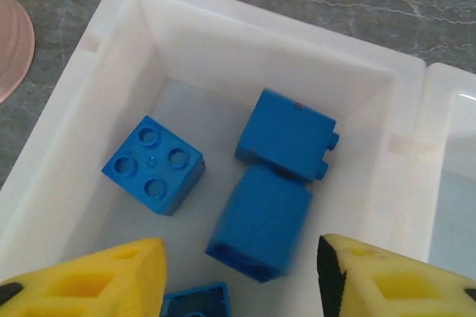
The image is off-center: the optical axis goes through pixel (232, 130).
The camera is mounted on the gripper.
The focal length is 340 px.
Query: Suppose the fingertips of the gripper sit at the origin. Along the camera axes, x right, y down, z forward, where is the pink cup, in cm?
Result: (-12.1, -8.3, 7.7)
